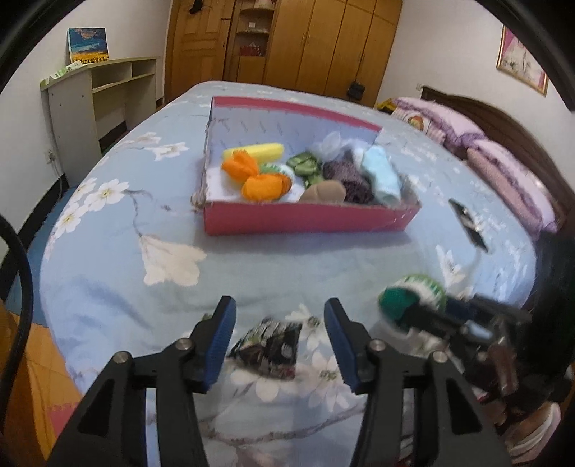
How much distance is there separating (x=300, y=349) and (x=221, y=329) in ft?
0.277

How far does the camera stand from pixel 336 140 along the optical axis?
10.87 inches

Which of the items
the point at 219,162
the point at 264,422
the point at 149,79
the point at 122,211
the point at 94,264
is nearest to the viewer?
the point at 264,422

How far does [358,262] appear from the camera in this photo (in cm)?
23.0

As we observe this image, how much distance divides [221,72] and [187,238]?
334.4 cm

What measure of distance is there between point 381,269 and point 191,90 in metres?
1.081

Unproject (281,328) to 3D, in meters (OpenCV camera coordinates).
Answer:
(0.002, 0.055, 0.138)

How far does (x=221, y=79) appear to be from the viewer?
2428 mm

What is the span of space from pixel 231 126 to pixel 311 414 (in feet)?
1.108

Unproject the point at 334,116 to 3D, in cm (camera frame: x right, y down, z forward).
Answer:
(8.5, -19.7, 28.7)

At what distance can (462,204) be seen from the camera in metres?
0.441

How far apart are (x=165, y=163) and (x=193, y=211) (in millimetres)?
112

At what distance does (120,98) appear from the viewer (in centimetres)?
127.9

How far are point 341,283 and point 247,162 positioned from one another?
0.497 feet

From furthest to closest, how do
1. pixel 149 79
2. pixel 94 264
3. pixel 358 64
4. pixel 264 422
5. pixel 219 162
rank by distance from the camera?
pixel 358 64 → pixel 149 79 → pixel 219 162 → pixel 94 264 → pixel 264 422

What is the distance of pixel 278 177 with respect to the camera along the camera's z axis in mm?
201

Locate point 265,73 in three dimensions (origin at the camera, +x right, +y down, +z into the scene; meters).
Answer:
(-0.162, -2.156, 2.143)

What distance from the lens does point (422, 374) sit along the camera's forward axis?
5.7cm

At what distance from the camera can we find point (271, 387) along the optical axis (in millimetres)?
126

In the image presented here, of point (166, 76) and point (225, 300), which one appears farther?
point (166, 76)

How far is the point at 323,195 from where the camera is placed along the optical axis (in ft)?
0.760

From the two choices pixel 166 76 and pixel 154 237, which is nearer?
pixel 154 237

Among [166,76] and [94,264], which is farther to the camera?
[166,76]
